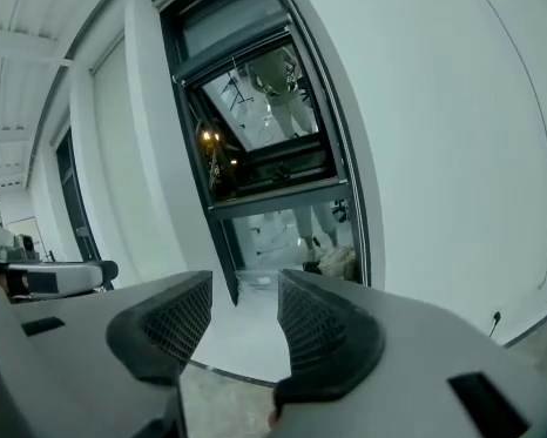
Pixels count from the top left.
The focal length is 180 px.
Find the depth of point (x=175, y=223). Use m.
Around 0.722 m.
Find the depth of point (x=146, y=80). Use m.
Around 0.549 m.
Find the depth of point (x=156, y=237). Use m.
Around 1.053 m.
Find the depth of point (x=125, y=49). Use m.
Around 0.643 m.
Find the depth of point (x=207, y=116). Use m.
Around 0.973 m.
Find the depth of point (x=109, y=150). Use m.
Around 0.943 m.
